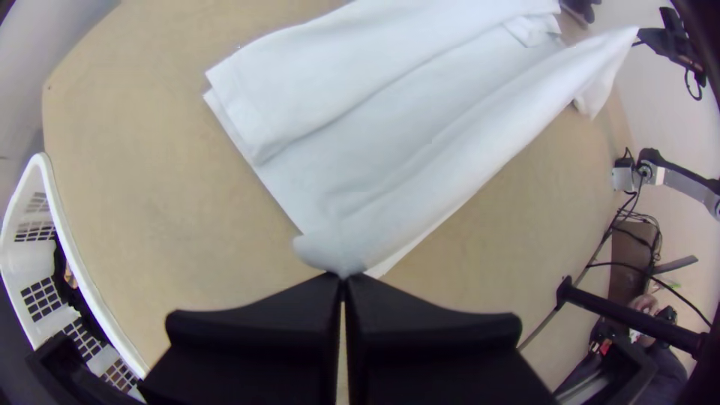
Prompt: distance from camera to the spot at pixel [523, 197]?
(1) 49.2 centimeters (2) 27.8 centimeters (3) 154.1 centimeters (4) 87.1 centimeters
Response: (2) 27.8 centimeters

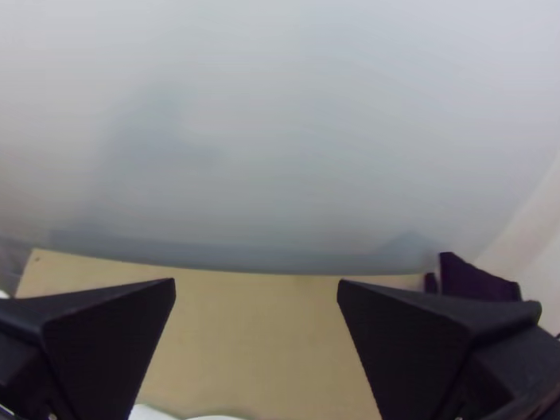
Prompt: distance from camera to the spot at pixel [126, 372]?
(1) 12.2 centimeters (2) 6.1 centimeters
Response: (2) 6.1 centimeters

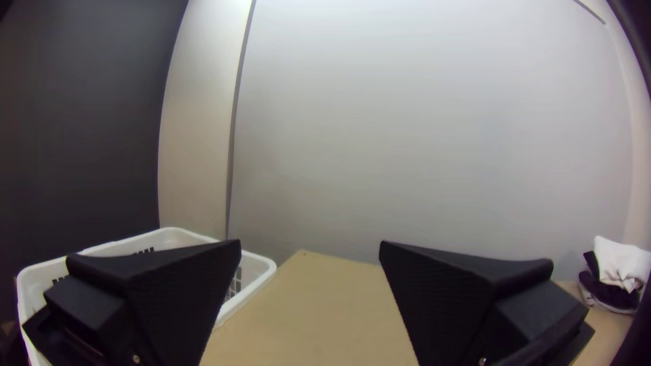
Prompt: distance from camera to the spot at pixel [237, 41]?
(1) 81.9 centimeters (2) 139.3 centimeters
Response: (1) 81.9 centimeters

